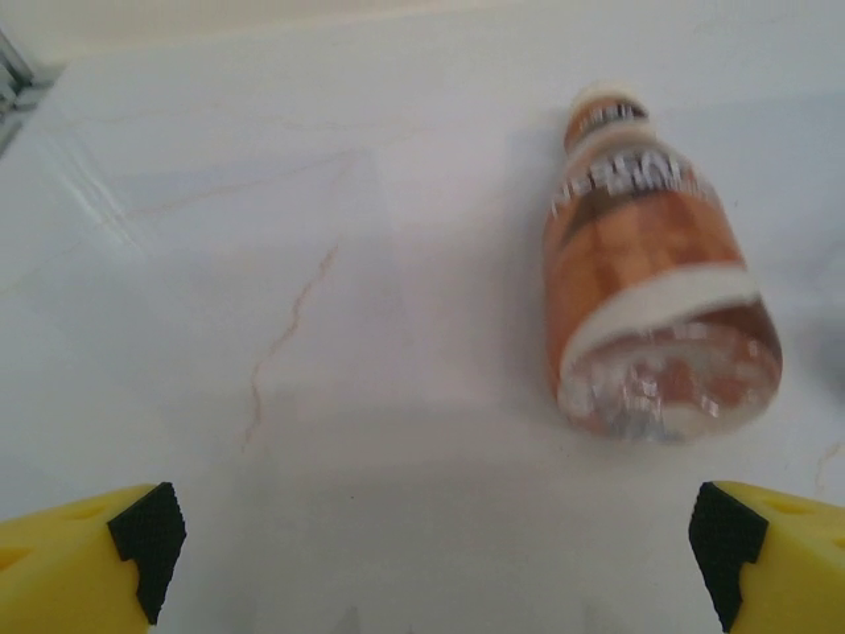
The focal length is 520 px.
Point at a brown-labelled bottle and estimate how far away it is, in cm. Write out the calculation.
Location: (652, 278)
Edge pixels: (545, 270), (745, 263)
Size in the image = √((745 − 545)² + (270 − 263)²) = 200 px
Actual size ≈ 5.5 cm
Distance = focal length × actual size / size in the image = 520 × 5.5 / 200 = 14.3 cm
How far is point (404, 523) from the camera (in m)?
0.156
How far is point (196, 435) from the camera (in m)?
0.181
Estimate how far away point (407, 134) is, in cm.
27.2
